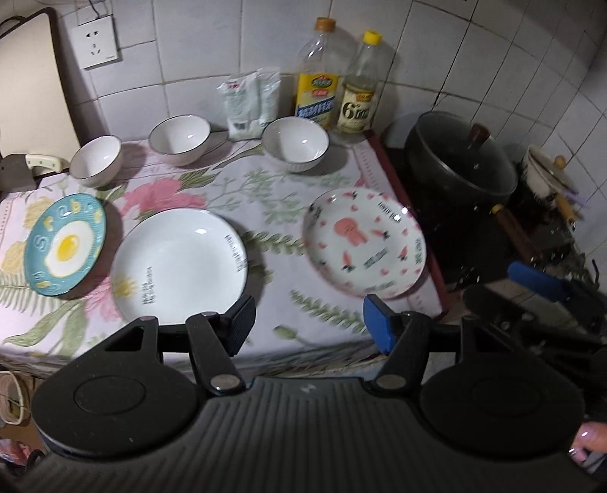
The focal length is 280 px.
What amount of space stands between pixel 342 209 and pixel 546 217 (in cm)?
71.8

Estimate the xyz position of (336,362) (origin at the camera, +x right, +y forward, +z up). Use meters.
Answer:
(0.046, 0.394, -0.194)

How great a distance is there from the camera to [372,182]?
0.538 m

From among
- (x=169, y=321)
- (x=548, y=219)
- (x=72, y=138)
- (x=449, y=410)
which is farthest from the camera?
(x=548, y=219)

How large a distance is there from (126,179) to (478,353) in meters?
0.580

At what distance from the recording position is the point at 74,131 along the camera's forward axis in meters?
0.399

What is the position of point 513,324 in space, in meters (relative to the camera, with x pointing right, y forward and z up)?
(0.116, 0.121, -0.051)

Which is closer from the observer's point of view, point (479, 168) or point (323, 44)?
point (323, 44)

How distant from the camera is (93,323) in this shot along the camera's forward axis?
318 mm

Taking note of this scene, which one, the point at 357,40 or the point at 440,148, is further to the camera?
the point at 440,148

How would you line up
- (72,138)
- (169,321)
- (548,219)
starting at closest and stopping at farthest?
(169,321), (72,138), (548,219)

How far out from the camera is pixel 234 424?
45mm

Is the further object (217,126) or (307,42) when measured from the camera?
(217,126)

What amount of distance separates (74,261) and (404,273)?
21.31 inches

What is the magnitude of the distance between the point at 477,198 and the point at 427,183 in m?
0.100

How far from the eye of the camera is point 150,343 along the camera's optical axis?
74 mm

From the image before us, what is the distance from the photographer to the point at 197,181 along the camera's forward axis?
0.482 m

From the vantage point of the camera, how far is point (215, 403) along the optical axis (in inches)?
2.00

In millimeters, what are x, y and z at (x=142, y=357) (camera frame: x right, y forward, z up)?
(-44, 62, -34)

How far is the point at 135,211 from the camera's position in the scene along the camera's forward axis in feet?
1.411

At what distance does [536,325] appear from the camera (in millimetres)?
109

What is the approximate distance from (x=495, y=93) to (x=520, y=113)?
0.163 metres

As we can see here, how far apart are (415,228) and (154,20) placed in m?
0.578
